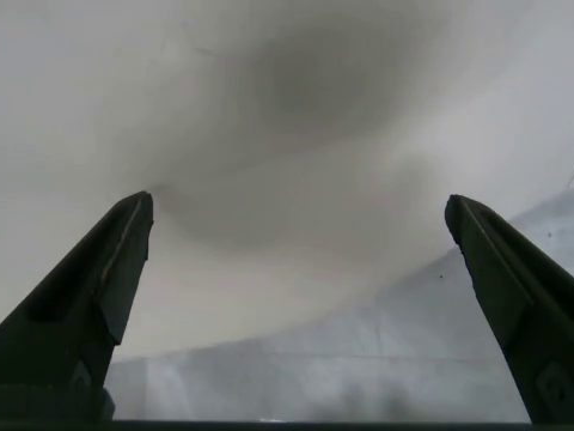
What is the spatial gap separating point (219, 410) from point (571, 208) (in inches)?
30.43

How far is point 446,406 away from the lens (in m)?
0.65

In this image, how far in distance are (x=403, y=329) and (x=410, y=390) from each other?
0.10 meters

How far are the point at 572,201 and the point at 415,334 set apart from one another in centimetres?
32.8

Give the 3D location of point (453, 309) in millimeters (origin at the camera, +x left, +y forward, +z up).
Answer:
(-283, 675, -160)

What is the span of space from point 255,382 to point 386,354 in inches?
11.41

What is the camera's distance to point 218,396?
863 mm

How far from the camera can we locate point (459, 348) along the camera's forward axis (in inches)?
26.00

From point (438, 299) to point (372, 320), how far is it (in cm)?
12.3

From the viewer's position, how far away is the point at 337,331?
29.94 inches

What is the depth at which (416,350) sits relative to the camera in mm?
690

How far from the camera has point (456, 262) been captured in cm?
68.8

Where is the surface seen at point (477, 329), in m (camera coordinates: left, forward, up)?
(-0.313, 0.653, -0.188)

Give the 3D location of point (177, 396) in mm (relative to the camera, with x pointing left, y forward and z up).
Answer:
(256, 907, -425)

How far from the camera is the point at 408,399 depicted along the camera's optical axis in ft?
2.23

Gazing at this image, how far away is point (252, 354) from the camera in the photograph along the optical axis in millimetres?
838

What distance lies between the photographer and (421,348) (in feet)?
2.25
